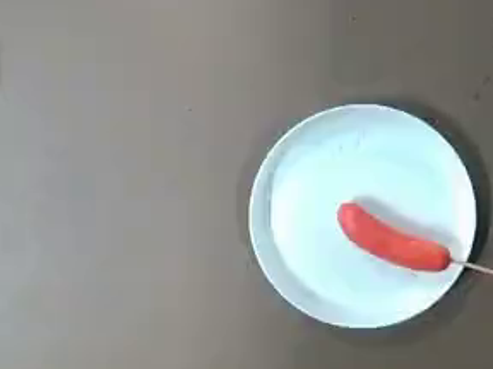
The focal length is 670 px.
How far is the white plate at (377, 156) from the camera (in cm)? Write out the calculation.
Real size ≈ 18.5 cm
Opposite edges: (249, 216), (475, 216)
Apparent size = 475 - 249 = 226 px
Distance = focal length * real size / apparent size = 670 * 18.5 / 226 = 54.8 cm
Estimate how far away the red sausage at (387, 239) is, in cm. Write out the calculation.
Real size ≈ 9.4 cm
Opposite edges: (337, 215), (443, 267)
Apparent size = sqrt((443 - 337)^2 + (267 - 215)^2) = 118 px
Distance = focal length * real size / apparent size = 670 * 9.4 / 118 = 53.4 cm
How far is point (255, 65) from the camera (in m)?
0.547
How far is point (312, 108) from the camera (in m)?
0.549
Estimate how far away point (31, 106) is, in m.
0.557
